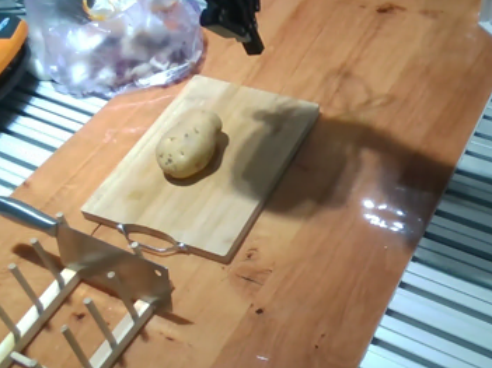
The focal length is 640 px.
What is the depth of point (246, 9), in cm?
80.9
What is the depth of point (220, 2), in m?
0.758
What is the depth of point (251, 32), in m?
0.817
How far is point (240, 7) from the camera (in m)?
0.782
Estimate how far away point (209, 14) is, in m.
0.749
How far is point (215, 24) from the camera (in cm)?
75.4
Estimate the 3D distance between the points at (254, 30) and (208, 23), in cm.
8.7
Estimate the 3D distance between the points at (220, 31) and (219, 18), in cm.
2.8
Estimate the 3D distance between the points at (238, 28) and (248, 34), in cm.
2.8
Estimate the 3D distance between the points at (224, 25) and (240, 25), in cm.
4.0
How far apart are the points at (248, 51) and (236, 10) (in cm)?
5.7
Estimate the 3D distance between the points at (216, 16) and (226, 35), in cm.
5.2
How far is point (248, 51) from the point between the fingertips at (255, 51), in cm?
1.9
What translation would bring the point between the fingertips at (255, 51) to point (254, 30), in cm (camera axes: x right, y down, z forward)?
0.1, -2.3, -2.0
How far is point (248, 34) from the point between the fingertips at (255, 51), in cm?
3.6
